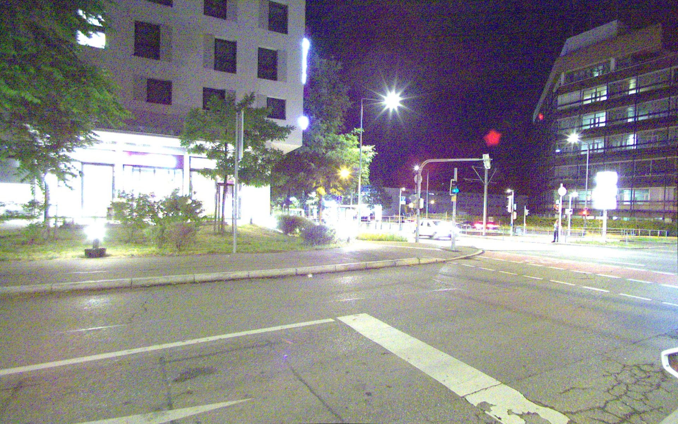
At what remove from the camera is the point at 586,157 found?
54.6 meters

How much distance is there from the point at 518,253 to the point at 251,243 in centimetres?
1017

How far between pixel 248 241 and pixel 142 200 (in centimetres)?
346

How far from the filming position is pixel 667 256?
14338mm

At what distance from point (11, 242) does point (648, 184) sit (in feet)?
210

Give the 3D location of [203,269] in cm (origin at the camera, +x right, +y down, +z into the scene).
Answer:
(-284, 109, 718)

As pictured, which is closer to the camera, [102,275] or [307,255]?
[102,275]

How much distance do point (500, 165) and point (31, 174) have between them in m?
39.3

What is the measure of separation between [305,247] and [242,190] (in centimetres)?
1113

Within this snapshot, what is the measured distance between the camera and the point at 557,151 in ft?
190

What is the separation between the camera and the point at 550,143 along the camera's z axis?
61336 mm

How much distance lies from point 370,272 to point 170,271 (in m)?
4.27

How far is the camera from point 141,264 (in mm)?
7261

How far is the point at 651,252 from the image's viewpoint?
16.0 metres

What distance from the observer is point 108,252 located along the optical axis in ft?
27.3

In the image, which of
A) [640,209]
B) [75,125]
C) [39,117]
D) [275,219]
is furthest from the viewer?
[640,209]

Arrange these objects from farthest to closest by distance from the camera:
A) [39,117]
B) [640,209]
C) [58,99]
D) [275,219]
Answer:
[640,209], [275,219], [39,117], [58,99]

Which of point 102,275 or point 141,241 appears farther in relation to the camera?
point 141,241

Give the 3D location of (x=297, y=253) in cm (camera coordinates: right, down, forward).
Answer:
(-121, 105, 962)

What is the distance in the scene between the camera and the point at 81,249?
8529 mm

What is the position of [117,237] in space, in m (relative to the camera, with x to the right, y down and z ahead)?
(-7.07, 0.69, 10.95)

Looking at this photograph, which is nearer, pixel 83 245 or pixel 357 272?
pixel 357 272

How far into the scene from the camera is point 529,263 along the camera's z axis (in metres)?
10.8
